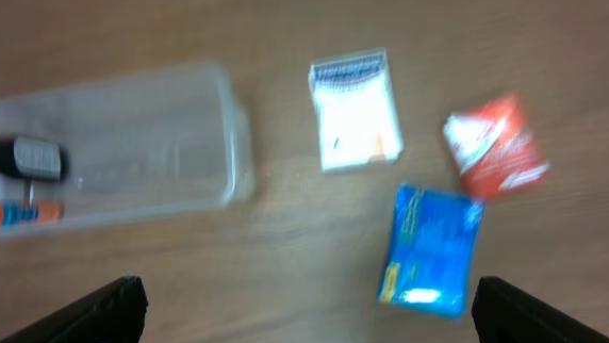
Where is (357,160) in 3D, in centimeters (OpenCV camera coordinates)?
(5.4, -1.1, 35.4)

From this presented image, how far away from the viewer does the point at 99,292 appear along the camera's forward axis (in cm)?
8.1

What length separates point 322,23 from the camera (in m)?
0.41

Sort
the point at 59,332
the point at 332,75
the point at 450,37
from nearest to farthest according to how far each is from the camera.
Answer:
the point at 59,332
the point at 332,75
the point at 450,37

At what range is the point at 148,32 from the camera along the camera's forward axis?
1.472 ft

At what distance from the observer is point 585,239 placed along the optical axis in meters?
0.35

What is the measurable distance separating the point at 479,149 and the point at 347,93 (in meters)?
0.14

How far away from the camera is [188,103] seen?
1.401 ft

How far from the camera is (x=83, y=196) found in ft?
1.42

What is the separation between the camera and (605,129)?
35.6cm

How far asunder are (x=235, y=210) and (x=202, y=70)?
179mm

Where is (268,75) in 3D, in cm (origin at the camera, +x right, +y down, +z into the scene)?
(-4.3, -11.6, 41.7)

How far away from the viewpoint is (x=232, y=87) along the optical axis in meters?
0.42

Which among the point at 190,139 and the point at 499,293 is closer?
the point at 499,293

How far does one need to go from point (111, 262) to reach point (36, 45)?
32.1 cm

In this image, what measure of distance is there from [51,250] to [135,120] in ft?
0.64

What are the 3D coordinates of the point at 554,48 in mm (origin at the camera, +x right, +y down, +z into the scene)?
(273, -134, 372)

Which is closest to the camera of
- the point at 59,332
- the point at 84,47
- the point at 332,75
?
the point at 59,332

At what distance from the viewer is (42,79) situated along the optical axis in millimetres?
464

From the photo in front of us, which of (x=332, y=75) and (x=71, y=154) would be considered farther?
(x=71, y=154)

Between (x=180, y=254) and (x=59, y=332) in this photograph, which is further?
(x=180, y=254)

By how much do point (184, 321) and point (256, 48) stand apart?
1.094 ft

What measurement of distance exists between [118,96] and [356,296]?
1.254 ft
